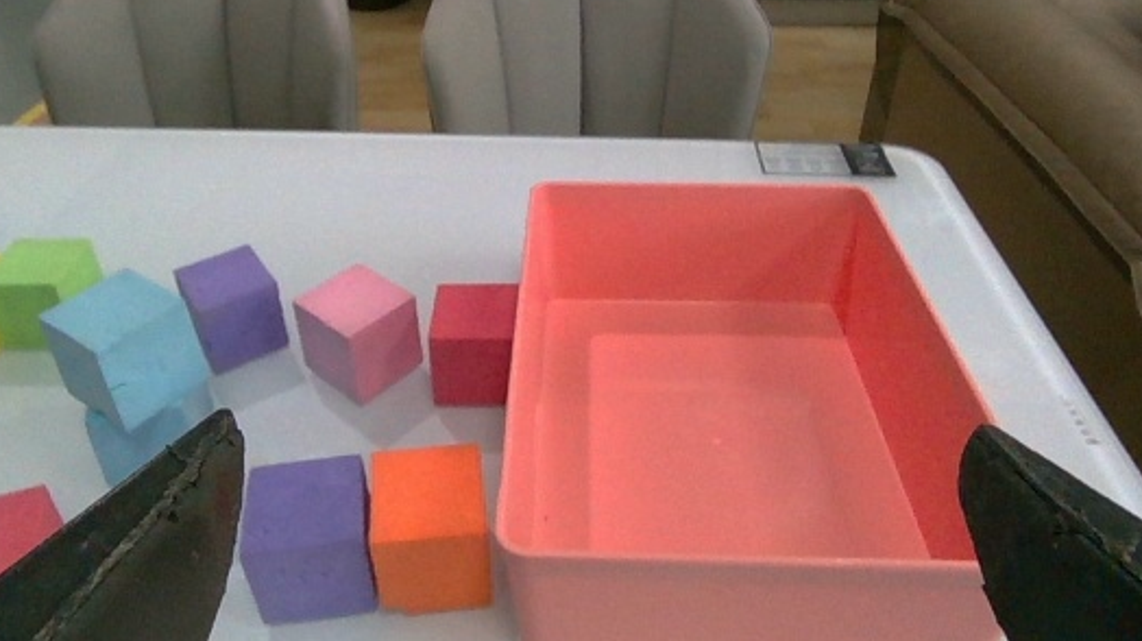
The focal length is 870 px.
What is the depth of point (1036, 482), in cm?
8.7
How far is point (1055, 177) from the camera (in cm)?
111.4
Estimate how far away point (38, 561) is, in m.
0.073
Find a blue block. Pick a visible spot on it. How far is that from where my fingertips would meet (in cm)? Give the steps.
Where the fingertips would meet: pixel (598, 449), depth ≈ 10.0 cm
Blue block: pixel (125, 343), depth ≈ 48.7 cm
Forward = object depth - fingertip depth = 48.7 - 10.0 = 38.7 cm
Right of the fingertips ≈ -23.6 cm
Down from the fingertips ≈ 2.8 cm
Straight-line distance = sqrt(forward^2 + right^2 + down^2) = sqrt(38.7^2 + (-23.6)^2 + 2.8^2) = 45.4 cm
